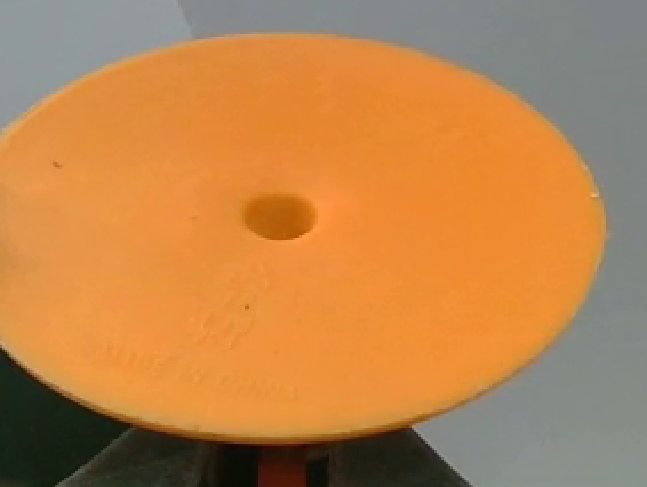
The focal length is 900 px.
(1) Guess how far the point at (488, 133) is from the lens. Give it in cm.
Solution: 11.4 centimetres.
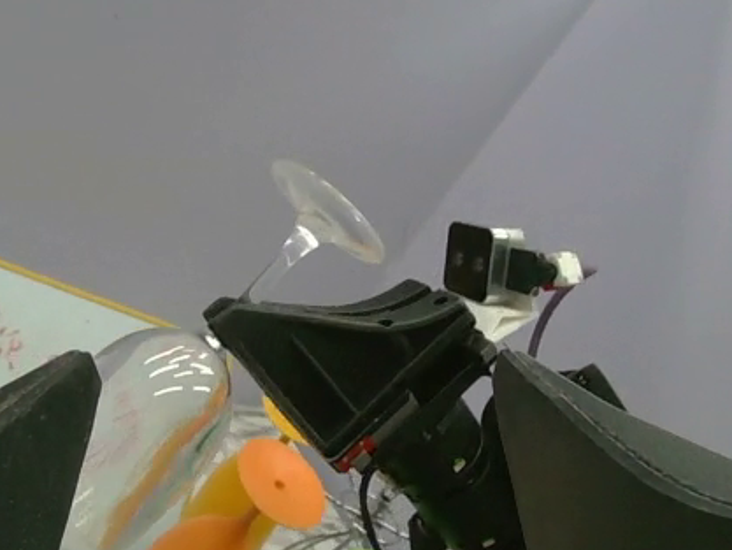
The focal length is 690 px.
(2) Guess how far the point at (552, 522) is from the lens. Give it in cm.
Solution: 11.6 centimetres.
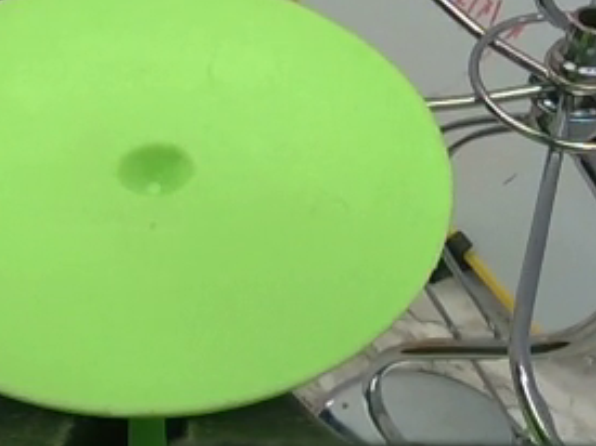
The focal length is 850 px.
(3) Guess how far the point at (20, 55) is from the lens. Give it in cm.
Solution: 10.8 centimetres.
